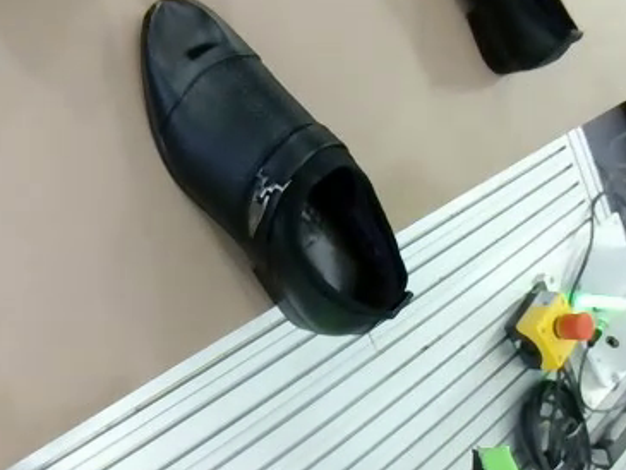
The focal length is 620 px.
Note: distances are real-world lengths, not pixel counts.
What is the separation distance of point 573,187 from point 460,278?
29.8 centimetres

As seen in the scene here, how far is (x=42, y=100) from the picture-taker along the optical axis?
0.39 meters

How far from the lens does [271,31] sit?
491 millimetres

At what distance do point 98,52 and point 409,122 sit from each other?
280 millimetres

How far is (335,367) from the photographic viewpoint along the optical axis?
0.65m

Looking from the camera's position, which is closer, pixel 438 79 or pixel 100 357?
pixel 100 357

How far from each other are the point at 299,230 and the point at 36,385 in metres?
0.20

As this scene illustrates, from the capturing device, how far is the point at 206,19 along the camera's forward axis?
0.43m

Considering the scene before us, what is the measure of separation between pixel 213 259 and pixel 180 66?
140 millimetres

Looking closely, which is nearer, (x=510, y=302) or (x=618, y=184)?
(x=510, y=302)

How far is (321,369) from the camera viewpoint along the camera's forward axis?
641 millimetres

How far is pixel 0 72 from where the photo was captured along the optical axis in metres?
0.38

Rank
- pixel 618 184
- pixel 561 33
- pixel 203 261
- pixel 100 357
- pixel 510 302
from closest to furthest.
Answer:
pixel 100 357 < pixel 203 261 < pixel 561 33 < pixel 510 302 < pixel 618 184

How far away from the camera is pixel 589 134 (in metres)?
2.25

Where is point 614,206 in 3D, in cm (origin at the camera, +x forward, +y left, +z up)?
(229.5, -120.3, 13.6)

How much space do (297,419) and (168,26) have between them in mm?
403

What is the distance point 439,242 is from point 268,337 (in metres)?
0.26

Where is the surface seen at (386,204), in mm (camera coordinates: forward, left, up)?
(535, -63, 26)

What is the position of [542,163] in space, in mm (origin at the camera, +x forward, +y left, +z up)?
(875, -337, 110)

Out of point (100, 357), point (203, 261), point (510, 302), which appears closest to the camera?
point (100, 357)

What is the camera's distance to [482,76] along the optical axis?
2.041ft

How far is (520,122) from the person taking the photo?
2.125 ft
